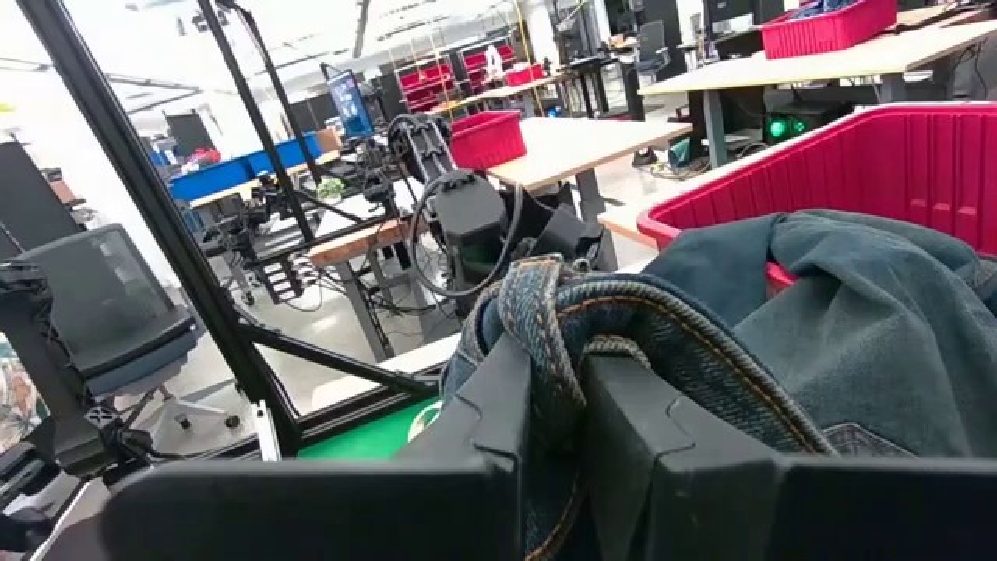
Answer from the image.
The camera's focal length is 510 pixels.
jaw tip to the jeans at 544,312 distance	2.0 centimeters.
